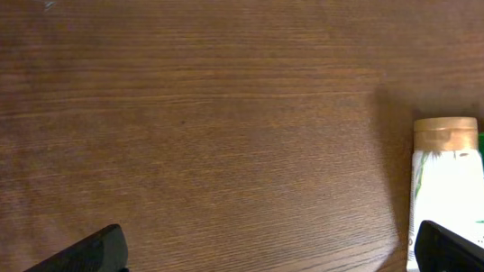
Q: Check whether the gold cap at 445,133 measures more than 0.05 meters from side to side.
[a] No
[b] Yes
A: a
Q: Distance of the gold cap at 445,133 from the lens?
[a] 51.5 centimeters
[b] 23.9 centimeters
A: b
